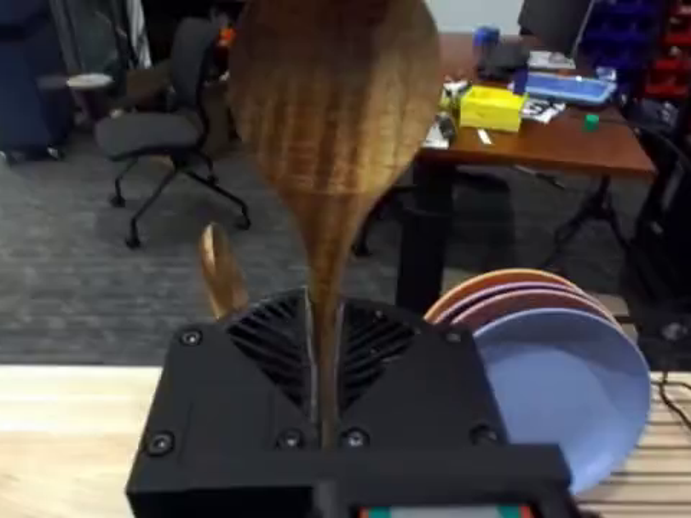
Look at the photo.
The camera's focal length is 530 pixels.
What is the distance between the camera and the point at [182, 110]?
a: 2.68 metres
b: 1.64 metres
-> a
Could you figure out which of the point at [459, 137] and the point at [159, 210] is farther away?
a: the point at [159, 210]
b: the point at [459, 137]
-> a
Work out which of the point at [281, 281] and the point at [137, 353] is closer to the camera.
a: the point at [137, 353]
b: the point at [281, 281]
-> a
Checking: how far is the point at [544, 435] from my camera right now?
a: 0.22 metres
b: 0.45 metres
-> b
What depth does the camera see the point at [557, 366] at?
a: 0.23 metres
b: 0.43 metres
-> b
